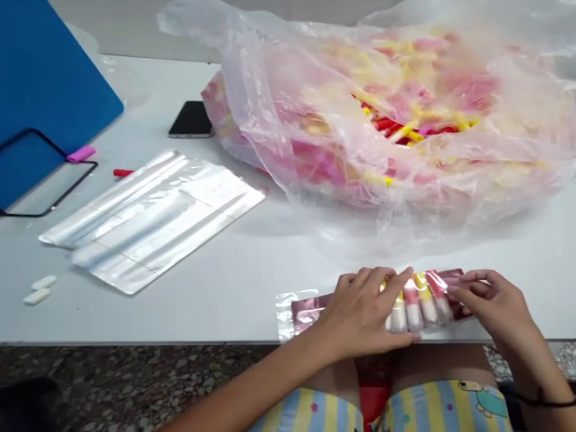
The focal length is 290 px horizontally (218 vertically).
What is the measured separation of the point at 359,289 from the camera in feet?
1.089

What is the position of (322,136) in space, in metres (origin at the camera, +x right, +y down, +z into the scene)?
(0.046, -0.141, 0.387)

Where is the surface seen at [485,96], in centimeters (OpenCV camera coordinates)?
(27.3, -22.3, 35.1)

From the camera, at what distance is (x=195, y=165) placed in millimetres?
532

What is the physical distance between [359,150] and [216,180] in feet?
0.781

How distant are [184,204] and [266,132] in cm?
20.4

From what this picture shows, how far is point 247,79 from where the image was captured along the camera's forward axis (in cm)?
34.5

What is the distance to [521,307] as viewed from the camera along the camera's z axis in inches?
10.19

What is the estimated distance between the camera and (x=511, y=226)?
1.206 feet

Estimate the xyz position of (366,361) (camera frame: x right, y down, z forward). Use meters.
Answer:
(0.247, 0.602, 0.918)

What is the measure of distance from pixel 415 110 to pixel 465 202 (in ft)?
0.735

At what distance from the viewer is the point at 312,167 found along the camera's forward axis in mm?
390

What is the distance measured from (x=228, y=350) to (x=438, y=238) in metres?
0.850

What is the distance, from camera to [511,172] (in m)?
0.342

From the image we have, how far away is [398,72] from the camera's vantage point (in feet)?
1.641

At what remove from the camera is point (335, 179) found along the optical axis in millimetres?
413

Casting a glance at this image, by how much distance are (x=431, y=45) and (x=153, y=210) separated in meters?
0.650

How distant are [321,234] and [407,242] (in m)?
0.124
